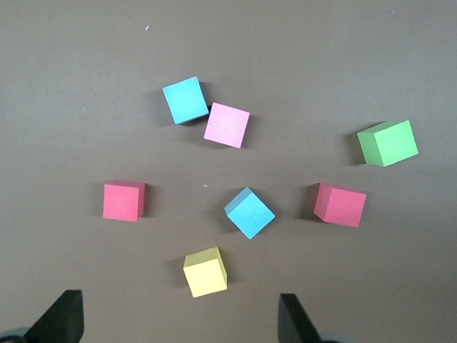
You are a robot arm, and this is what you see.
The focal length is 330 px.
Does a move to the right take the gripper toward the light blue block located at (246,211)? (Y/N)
Y
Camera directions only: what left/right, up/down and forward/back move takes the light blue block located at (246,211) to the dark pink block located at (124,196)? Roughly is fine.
left 21cm / up 2cm / back 0cm
